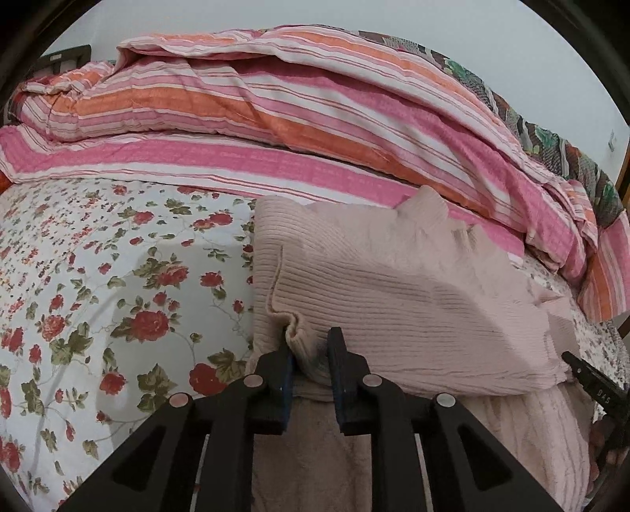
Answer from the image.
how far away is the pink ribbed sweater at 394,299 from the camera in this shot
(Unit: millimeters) 138 millimeters.
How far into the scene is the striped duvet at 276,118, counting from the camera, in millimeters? 242 millimeters.
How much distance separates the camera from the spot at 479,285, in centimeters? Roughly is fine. 20 centimeters.
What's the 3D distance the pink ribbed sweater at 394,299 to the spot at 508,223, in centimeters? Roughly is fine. 35 centimeters.
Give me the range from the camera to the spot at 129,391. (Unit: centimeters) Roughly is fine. 8 centimeters.
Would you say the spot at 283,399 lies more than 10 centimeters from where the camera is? No.
